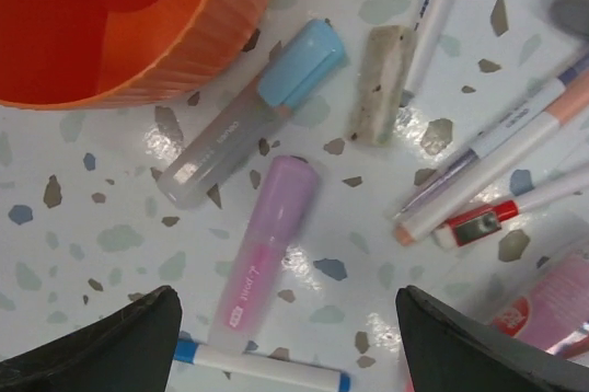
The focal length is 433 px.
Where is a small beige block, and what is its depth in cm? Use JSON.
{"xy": [380, 84], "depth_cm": 19.8}
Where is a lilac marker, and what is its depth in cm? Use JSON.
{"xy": [266, 249], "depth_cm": 22.6}
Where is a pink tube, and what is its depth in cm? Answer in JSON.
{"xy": [567, 292], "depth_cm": 19.4}
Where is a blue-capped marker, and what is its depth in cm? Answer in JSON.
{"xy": [250, 122], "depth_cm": 21.4}
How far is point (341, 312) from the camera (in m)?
0.247
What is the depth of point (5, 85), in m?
0.150
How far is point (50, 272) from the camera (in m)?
0.262
